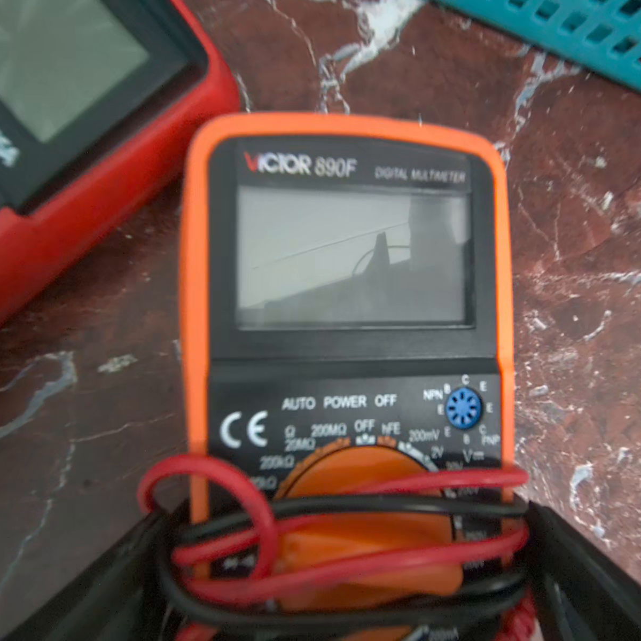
- the orange multimeter at pixel (x=346, y=256) up/down offset (gripper frame): 2.5 inches up
- the orange multimeter at pixel (x=346, y=256) z distance from camera: 3.3 inches
